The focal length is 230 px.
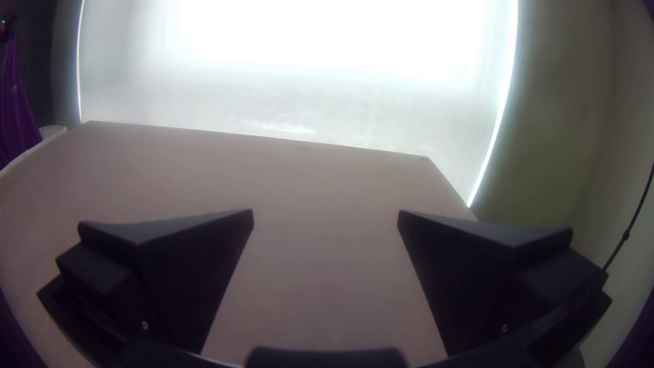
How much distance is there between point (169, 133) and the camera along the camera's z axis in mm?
516

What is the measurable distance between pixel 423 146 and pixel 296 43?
48.8 cm

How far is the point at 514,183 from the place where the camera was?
56.6cm

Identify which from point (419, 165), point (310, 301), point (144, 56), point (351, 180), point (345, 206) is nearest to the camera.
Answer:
point (310, 301)

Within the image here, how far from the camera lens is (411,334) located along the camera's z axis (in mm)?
154

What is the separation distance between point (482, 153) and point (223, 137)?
81.8cm

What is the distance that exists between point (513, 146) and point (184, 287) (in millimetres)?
838

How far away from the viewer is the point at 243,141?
1.706ft

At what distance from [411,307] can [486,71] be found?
0.72m

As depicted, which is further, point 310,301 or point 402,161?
point 402,161

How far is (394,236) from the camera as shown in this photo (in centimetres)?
28.4

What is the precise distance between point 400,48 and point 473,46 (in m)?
0.25

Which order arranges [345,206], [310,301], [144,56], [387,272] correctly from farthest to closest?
1. [144,56]
2. [345,206]
3. [387,272]
4. [310,301]

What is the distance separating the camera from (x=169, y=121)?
68.3 cm

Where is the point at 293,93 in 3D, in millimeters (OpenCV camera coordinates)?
(-97, -177, 642)

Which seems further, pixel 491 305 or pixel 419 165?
pixel 419 165

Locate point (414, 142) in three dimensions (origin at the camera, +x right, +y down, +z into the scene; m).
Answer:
(0.266, -0.043, 0.685)

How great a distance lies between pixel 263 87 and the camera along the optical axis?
637 millimetres

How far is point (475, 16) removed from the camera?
51.8 centimetres

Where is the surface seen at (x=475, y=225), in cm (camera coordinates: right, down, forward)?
(4.9, 2.3, 6.4)

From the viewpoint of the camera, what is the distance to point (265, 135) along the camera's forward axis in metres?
0.69

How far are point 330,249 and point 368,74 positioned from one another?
50.5 cm

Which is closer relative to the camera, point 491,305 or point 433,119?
point 491,305
